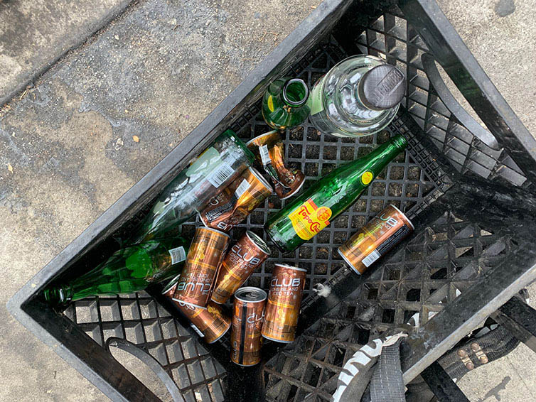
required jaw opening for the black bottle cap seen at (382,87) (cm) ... 4.9
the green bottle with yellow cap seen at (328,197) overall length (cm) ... 22.9
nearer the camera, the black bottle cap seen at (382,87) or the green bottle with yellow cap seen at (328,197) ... black bottle cap
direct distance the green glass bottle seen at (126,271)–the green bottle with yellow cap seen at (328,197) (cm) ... 29.3
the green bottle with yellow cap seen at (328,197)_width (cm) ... 5.3
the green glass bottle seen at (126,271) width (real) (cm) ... 5.9
